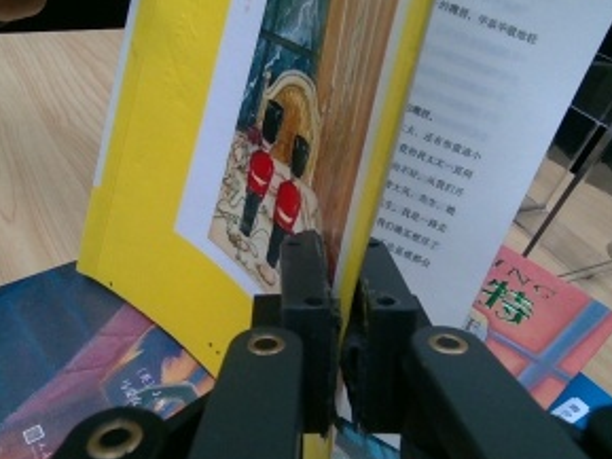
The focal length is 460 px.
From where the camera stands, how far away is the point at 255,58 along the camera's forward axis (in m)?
0.116

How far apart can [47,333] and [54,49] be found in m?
0.410

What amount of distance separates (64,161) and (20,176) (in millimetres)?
32

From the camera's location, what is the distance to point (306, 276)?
80 mm

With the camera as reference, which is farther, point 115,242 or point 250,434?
point 115,242

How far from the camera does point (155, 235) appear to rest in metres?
0.155

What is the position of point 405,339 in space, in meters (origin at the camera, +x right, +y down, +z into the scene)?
(0.016, 0.017, 0.073)

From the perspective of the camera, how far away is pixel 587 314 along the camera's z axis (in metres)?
0.211

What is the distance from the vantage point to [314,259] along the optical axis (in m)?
0.086

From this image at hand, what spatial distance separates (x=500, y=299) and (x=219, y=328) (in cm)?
13.6

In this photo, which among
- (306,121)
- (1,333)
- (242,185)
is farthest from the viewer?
(1,333)

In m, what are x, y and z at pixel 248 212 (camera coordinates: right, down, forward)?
(-0.015, -0.005, 0.124)

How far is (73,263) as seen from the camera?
195 mm

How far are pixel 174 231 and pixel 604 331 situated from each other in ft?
0.614

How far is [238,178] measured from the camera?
0.414 ft

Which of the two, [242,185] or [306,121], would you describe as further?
[242,185]

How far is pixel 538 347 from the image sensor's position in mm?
194

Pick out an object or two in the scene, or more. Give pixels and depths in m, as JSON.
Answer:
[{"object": "blue cover", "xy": [77, 354], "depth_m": 0.161}]
